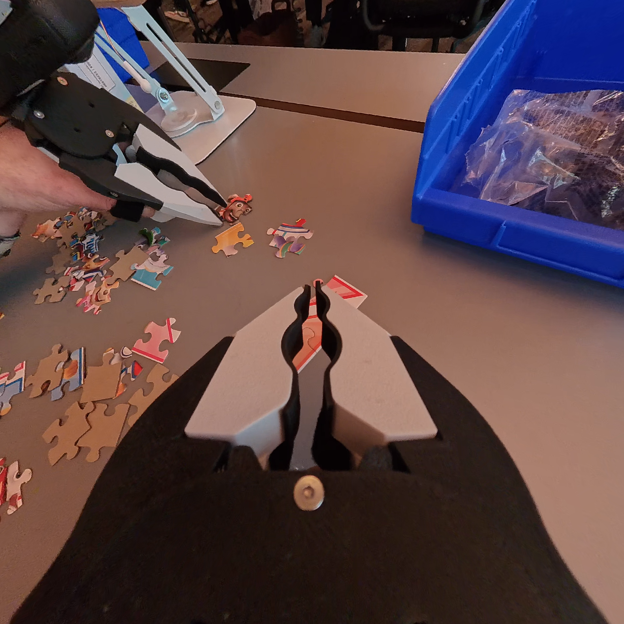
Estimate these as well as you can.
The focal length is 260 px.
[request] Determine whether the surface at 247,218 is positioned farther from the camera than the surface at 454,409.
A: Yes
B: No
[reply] A
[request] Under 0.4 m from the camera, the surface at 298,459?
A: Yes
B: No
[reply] A
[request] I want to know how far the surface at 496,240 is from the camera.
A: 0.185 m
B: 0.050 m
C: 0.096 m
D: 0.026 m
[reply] A
